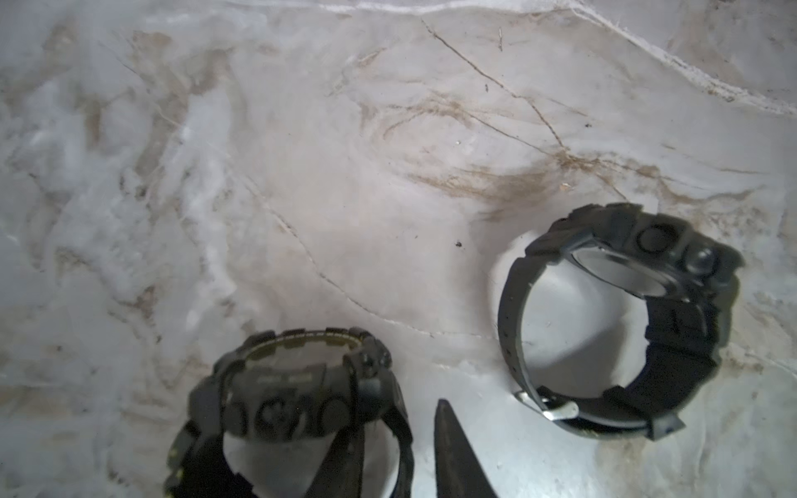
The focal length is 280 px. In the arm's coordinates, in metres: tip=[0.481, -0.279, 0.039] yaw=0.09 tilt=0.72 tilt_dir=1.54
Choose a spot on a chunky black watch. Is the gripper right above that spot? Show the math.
Chunky black watch: pixel (646, 253)
Where the gripper would land: (393, 417)
Gap right in the image ≈ 0.082 m
Gap up in the image ≈ 0.049 m
Image right, in the arm's axes = (cos(yaw), sin(yaw)) = (cos(0.09), sin(0.09)) = (0.996, 0.090)
Image up, in the arm's axes = (-sin(yaw), cos(yaw)) = (-0.090, 0.996)
Move = gap right · image right + gap up · image up = 0.082 · (0.996, 0.090) + 0.049 · (-0.090, 0.996) = (0.077, 0.056) m
New position = tip + move = (0.481, -0.279) + (0.077, 0.056) = (0.558, -0.223) m
Length of the move = √(0.077² + 0.056²) = 0.095 m
Lined up (within 0.02 m)? 0.095 ≥ 0.02, so no
